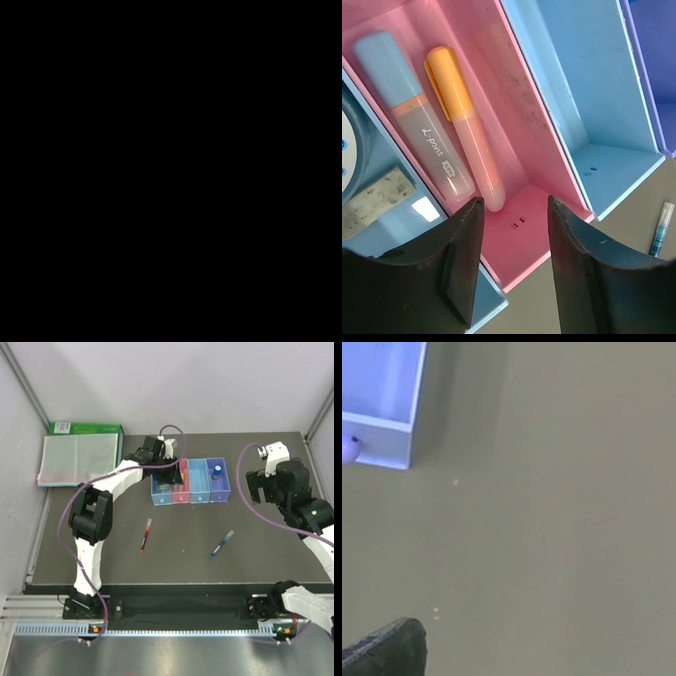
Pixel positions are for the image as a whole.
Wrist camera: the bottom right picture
<question>Less than 0.2 metres from the camera: is that where point (x=356, y=430) is?
A. Yes B. No</question>
<answer>B. No</answer>
<question>So how far away from us is point (x=551, y=543) in this picture?
A. 0.421 metres B. 1.501 metres C. 2.832 metres D. 0.795 metres</question>
<answer>A. 0.421 metres</answer>
<question>Is point (x=591, y=414) out past 0.6 metres from the camera?
A. No B. Yes</question>
<answer>A. No</answer>
<question>Quick one: depth of point (x=361, y=610)?
A. 0.780 metres B. 0.204 metres C. 0.399 metres D. 1.524 metres</question>
<answer>C. 0.399 metres</answer>
<question>What's the depth to point (x=514, y=608)?
A. 0.235 metres B. 0.409 metres C. 0.710 metres</question>
<answer>B. 0.409 metres</answer>
